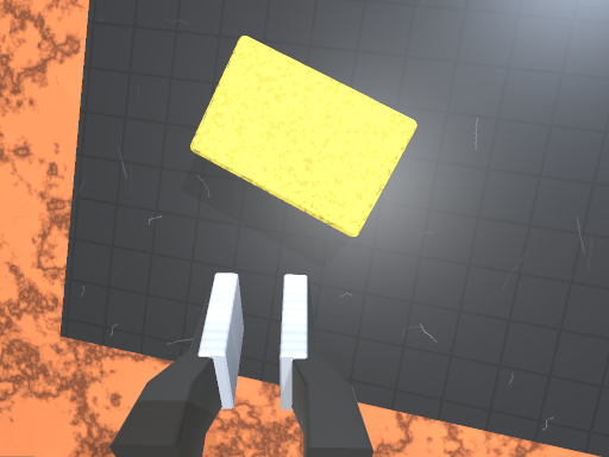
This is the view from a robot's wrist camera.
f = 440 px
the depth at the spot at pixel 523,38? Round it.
22 cm
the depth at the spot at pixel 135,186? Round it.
27 cm
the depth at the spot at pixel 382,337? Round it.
25 cm
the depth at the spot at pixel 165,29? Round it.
25 cm
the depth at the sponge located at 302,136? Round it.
21 cm
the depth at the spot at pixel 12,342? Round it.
29 cm
